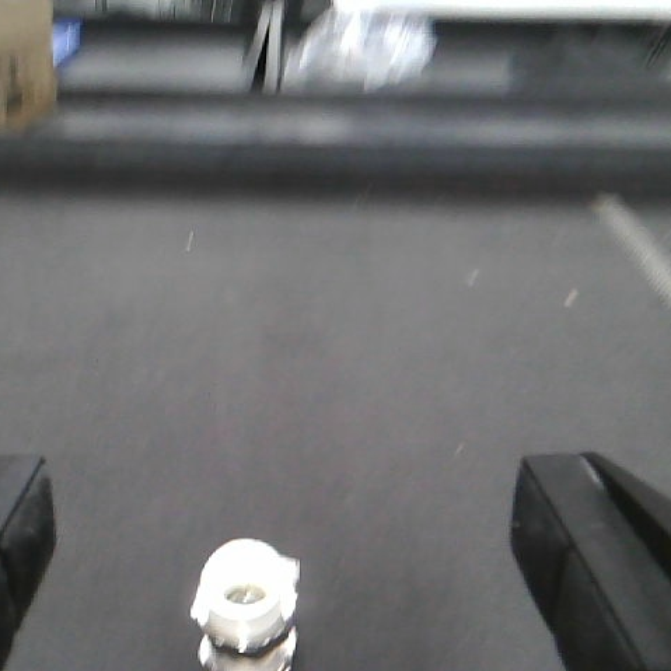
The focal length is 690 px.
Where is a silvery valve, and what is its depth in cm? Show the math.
Pixel: (244, 603)
Edge pixels: (194, 604), (294, 608)
Size in pixels = √((294 - 194)² + (608 - 604)²) = 100 px
Physical size ≈ 5.2 cm
Depth = focal length × physical size / size in pixels = 690 × 5.2 / 100 = 35.9 cm
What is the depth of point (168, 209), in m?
0.84
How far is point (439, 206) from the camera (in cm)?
85.0
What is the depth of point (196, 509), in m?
0.48
